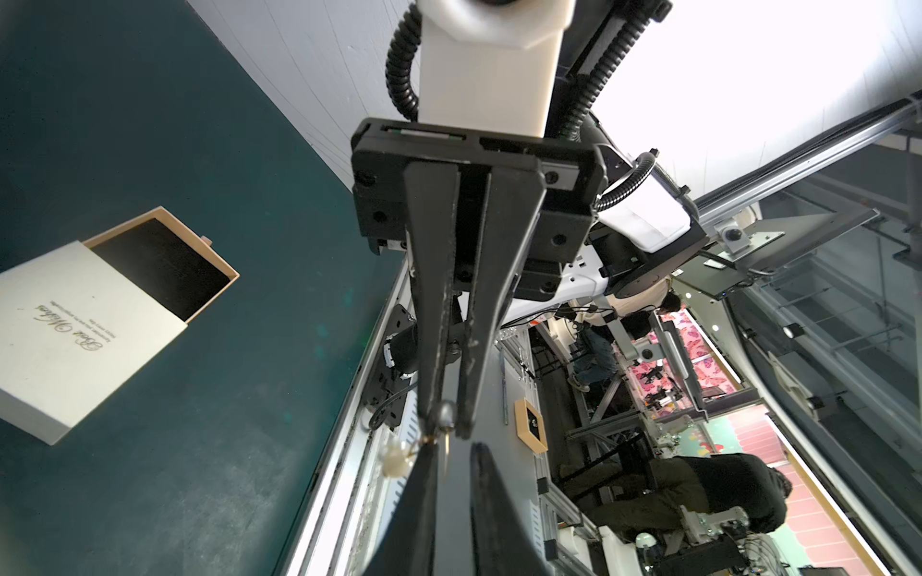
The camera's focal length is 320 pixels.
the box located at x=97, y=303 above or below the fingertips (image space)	above
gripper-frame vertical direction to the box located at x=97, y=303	down
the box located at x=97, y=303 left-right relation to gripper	left
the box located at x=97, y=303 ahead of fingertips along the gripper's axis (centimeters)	13.2
